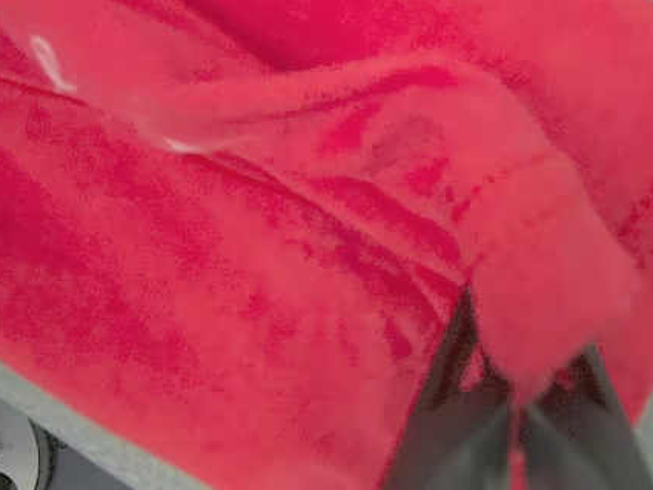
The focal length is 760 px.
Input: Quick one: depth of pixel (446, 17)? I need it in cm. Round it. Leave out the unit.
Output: 13
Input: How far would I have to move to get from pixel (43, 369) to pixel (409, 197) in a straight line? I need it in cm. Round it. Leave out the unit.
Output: 8
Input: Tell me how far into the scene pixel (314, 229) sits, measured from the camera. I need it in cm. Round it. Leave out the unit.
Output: 15
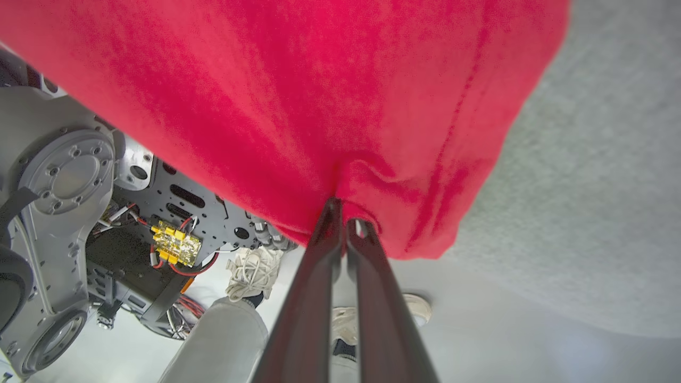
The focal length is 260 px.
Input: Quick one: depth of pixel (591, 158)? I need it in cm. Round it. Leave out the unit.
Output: 9
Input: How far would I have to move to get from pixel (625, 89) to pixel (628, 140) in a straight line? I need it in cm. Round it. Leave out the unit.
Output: 2
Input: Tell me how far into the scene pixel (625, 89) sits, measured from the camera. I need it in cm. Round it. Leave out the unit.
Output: 7
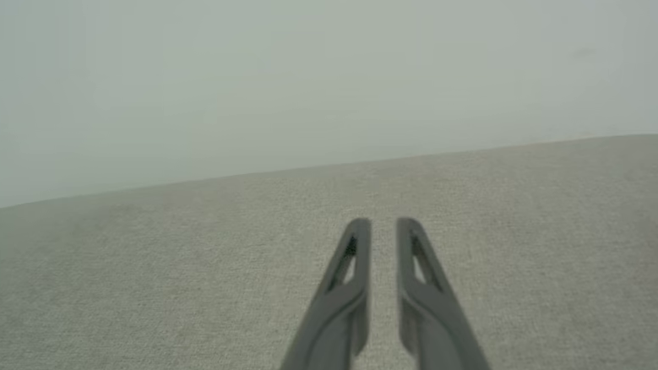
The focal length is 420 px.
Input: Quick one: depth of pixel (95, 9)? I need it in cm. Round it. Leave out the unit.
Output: 68
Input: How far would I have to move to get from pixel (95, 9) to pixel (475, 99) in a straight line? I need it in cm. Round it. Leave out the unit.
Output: 60
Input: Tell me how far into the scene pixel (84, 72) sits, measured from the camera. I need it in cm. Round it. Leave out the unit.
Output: 74
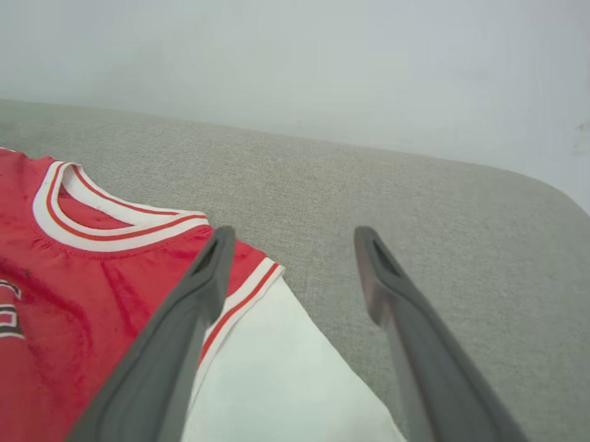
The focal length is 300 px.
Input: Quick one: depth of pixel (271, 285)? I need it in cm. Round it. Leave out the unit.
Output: 20
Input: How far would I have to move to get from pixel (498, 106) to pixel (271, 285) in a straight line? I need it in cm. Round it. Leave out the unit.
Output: 50
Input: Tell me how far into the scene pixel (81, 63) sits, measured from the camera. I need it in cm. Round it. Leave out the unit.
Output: 53
